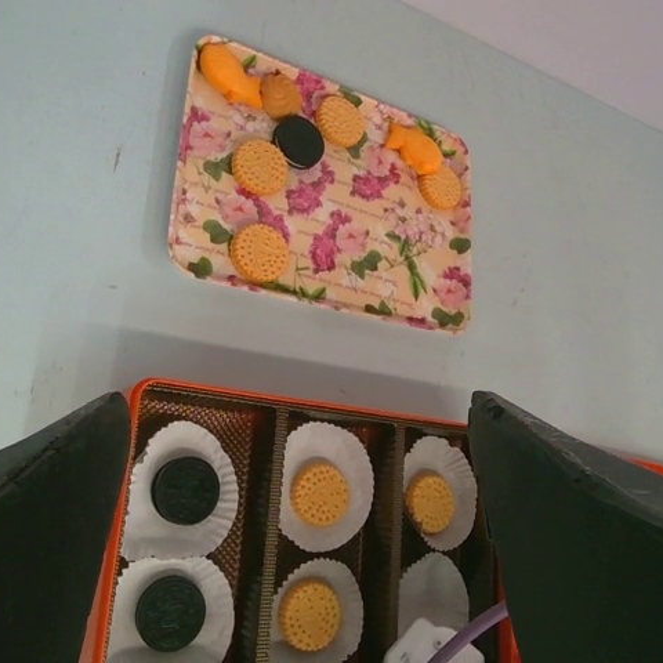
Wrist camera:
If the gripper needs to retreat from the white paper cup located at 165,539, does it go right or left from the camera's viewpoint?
right
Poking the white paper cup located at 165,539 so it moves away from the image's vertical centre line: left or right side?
right
